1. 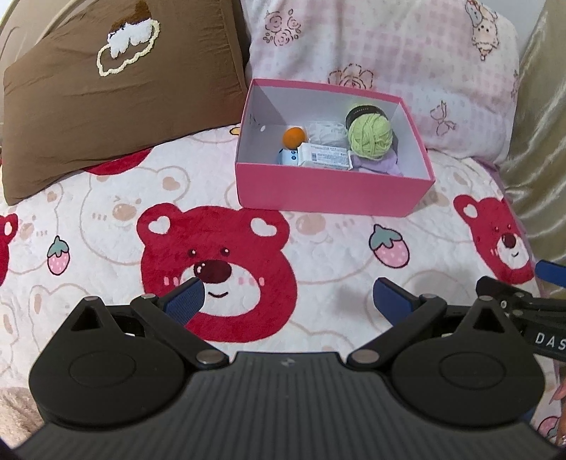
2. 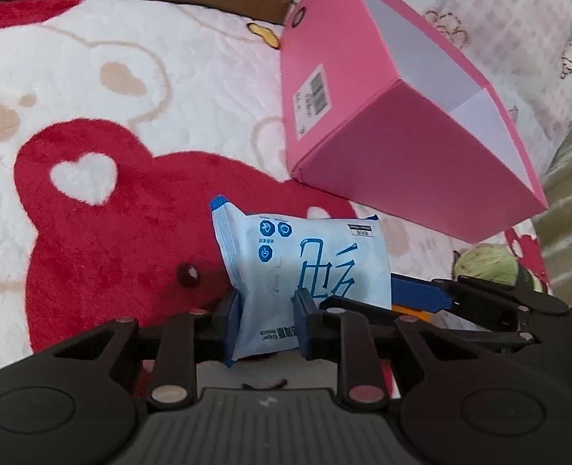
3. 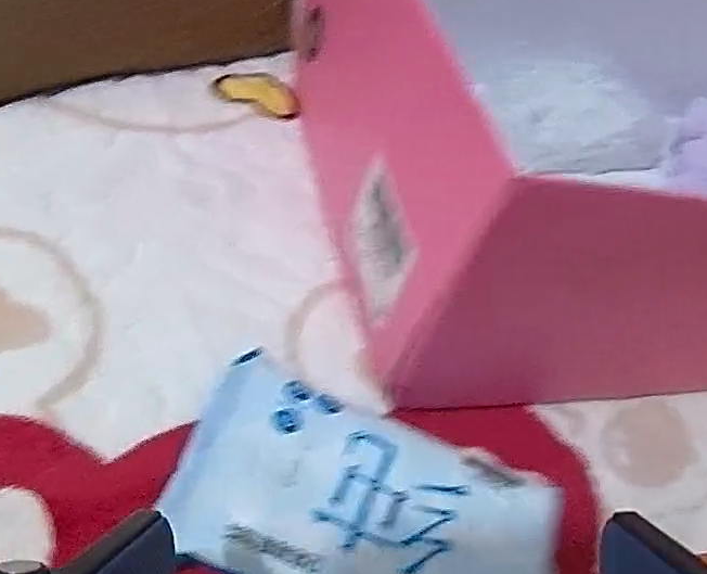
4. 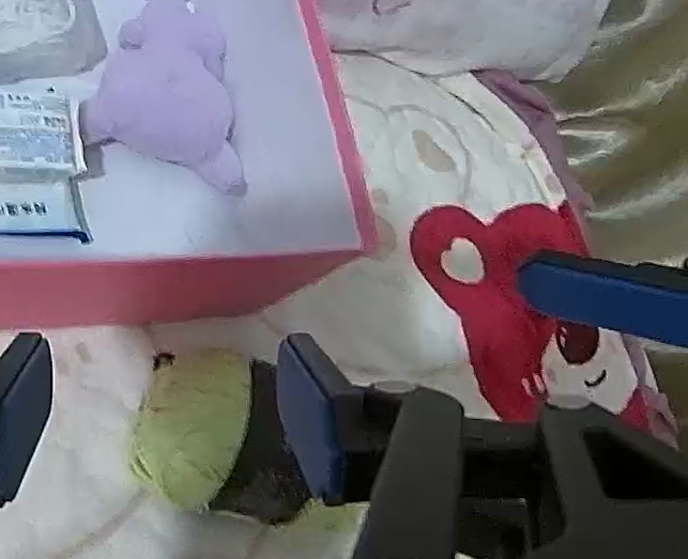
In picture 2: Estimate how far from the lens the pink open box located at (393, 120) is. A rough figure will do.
7 inches
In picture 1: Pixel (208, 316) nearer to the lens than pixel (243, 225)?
yes
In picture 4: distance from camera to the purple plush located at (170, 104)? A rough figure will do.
16 inches
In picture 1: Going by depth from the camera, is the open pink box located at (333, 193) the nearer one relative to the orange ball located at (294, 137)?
yes
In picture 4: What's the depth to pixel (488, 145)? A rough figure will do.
23 inches
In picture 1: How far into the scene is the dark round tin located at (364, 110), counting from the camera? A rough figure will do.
17 inches
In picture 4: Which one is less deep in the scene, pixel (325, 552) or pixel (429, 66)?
pixel (325, 552)
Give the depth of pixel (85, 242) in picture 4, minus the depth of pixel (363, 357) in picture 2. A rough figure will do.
12 inches
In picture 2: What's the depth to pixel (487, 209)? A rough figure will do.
11 inches
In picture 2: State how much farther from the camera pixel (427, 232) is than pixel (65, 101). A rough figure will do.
6 inches
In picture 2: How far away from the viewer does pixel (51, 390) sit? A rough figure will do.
2 inches
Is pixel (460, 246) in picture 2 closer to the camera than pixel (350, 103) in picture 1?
yes
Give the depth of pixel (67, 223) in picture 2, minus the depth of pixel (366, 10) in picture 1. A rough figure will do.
-8 inches
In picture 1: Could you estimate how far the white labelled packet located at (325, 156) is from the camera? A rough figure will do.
17 inches
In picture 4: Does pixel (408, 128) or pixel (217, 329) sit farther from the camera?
pixel (408, 128)
